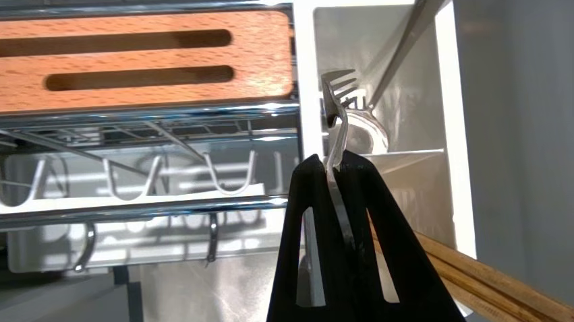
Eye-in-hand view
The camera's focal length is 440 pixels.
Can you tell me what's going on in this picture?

A black gripper is holding a metal fork over a white utensil holder beside a metal dish rack.

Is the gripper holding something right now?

Yes, it is holding a fork.

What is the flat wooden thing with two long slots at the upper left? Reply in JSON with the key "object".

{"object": "slotted wooden board"}

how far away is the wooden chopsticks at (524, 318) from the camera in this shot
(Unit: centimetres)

15.0

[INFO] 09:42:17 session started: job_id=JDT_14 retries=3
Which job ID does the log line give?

The job ID is JDT_14.

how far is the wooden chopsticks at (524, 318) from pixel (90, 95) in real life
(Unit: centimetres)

20.7

